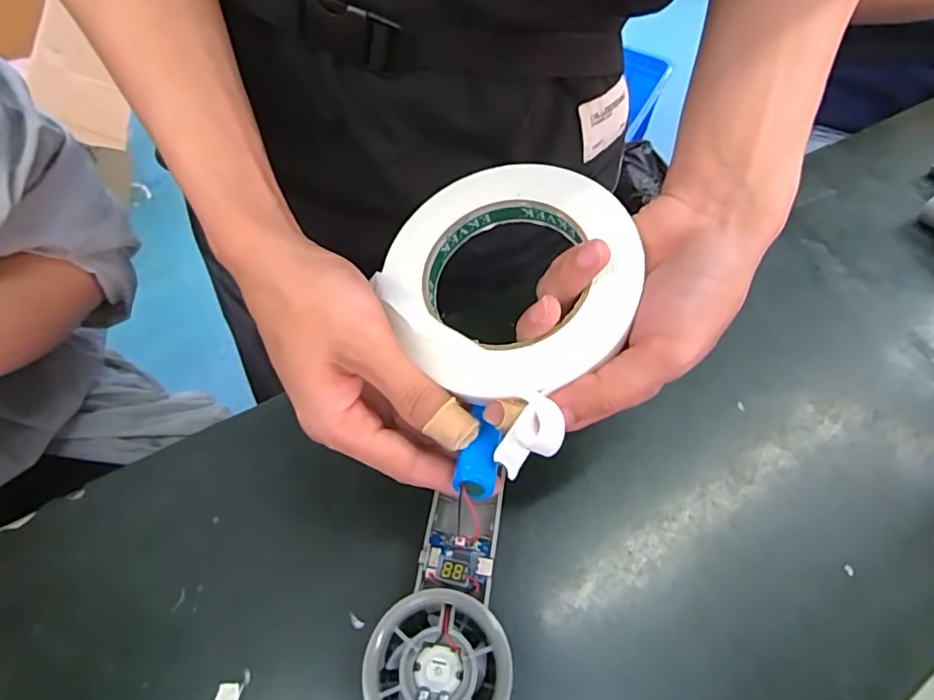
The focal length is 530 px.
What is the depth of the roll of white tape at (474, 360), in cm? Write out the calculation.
Edges: (396, 236), (563, 439)
True size ≈ 12.5 cm
Size in pixels = √((563 − 396)² + (439 − 236)²) = 263 px
Depth = focal length × true size / size in pixels = 530 × 12.5 / 263 = 25.2 cm
